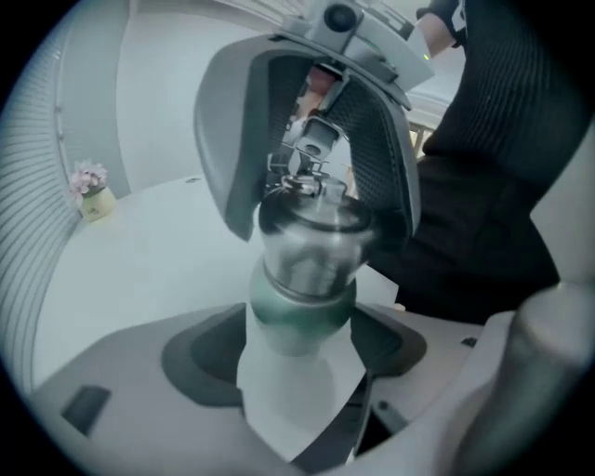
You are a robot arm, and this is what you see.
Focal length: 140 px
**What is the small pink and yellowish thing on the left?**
It is a small pot of pink flowers.

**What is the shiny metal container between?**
The shiny metal container is between the two grey gripper fingers.

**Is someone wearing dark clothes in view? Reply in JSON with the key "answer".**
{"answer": "yes"}

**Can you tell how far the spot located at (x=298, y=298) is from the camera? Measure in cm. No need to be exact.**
7

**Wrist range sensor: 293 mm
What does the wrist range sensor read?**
The wrist range sensor reads 293 mm.

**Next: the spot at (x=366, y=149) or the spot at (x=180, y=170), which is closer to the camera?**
spot at (x=366, y=149)

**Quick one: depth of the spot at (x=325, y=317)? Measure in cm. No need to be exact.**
7

